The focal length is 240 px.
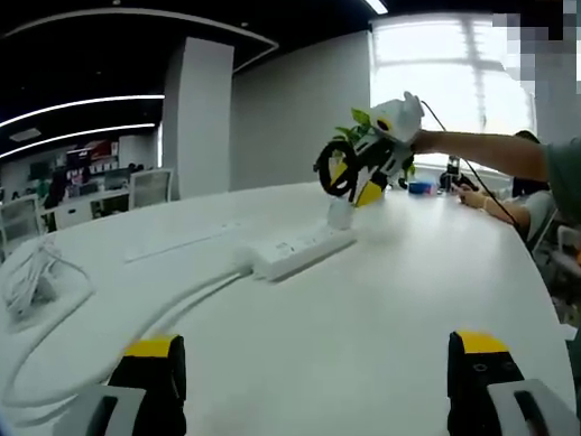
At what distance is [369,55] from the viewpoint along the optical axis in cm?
203.2

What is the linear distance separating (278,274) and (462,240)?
1.224ft

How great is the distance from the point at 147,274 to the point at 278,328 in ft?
0.729

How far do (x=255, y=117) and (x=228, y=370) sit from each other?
3.629 metres

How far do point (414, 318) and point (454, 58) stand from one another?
8.321ft

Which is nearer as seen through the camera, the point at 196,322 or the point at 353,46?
the point at 196,322

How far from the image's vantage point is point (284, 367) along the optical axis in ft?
0.484

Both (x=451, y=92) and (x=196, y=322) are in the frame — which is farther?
(x=451, y=92)

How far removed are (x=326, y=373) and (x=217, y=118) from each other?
3.211m

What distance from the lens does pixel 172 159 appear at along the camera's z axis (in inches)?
108.21

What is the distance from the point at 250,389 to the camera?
0.417 feet

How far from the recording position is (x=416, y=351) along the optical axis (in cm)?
14.7

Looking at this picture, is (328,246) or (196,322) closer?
(196,322)

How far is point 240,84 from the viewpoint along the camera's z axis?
345.2 cm

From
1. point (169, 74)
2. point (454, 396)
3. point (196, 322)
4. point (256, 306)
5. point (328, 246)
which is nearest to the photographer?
point (454, 396)

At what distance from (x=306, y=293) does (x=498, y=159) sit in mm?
383

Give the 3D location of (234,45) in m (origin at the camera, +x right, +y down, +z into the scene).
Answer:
(-0.853, -2.483, 2.700)

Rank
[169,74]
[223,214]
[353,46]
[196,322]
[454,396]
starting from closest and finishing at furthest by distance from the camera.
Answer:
[454,396] → [196,322] → [223,214] → [353,46] → [169,74]

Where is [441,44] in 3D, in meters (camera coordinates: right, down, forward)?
(1.432, -1.768, 1.521)

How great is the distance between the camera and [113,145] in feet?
14.415

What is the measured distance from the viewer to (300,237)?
340 millimetres

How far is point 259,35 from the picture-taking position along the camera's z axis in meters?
2.384

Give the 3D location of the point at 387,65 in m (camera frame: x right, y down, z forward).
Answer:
(0.982, -1.638, 1.990)
